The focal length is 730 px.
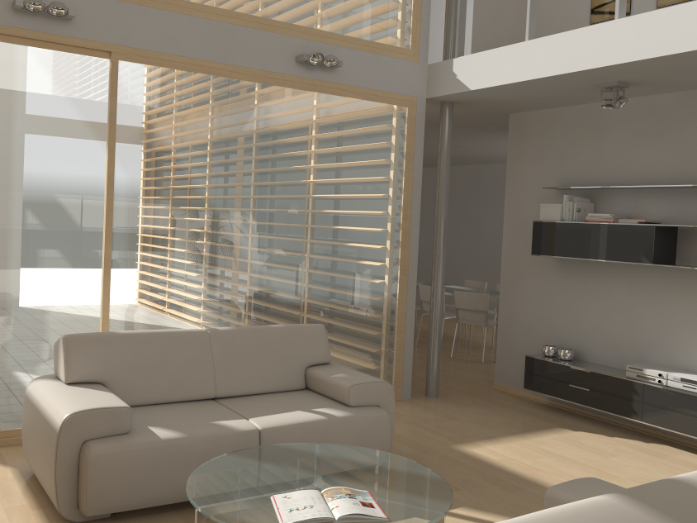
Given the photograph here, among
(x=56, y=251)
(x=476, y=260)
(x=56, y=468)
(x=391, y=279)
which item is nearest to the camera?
(x=56, y=468)

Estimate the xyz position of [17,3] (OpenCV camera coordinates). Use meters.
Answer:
(-2.05, -1.60, 4.51)

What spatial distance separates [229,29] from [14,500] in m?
3.48

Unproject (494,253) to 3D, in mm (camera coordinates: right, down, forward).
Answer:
(2500, -143, 12581)

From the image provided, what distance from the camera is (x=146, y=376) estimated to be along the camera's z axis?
4331 mm

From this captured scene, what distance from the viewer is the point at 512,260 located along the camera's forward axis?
7114mm

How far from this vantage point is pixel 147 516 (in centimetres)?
379

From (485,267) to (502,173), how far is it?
5.42 ft

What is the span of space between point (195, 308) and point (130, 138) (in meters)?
1.31

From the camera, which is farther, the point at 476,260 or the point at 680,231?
the point at 476,260

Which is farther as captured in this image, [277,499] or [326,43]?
[326,43]

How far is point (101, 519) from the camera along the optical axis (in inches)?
147

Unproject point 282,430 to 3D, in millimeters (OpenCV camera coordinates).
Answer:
(-367, 942, 4112)

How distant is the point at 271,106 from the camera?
5.67 meters

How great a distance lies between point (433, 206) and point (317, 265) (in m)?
8.20

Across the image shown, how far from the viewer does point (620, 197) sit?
20.0 ft

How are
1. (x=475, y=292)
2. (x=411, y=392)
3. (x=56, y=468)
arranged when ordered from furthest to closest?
(x=475, y=292) > (x=411, y=392) > (x=56, y=468)

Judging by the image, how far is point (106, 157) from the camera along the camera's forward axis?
16.5 ft

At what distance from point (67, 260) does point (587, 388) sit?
13.6ft

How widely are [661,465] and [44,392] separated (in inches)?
158

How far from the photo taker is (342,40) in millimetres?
5978

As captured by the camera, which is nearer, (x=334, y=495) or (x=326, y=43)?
(x=334, y=495)

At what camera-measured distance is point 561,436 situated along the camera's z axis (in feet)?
18.6
